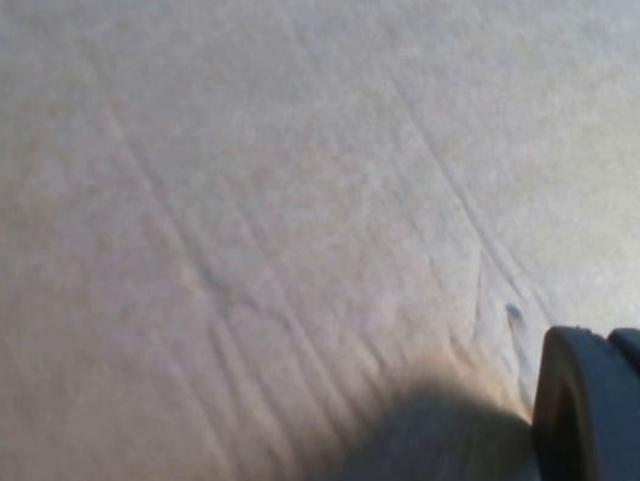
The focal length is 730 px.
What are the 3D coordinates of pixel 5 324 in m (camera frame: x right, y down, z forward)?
(-0.049, 0.013, 0.117)

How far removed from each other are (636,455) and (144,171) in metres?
0.09

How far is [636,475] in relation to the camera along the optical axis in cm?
7.5

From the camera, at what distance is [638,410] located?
89 mm

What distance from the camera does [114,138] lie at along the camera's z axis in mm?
135

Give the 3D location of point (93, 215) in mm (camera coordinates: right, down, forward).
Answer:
(-39, -4, 127)

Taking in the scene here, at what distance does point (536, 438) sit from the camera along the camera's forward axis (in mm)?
120

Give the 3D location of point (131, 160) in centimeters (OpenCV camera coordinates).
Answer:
(-3.4, -1.5, 13.3)

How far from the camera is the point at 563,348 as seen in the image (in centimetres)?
10.6

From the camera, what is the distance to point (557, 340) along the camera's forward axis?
4.32 inches

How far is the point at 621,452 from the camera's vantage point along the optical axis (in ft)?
0.26

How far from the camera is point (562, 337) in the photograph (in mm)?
113

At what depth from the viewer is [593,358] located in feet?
0.33
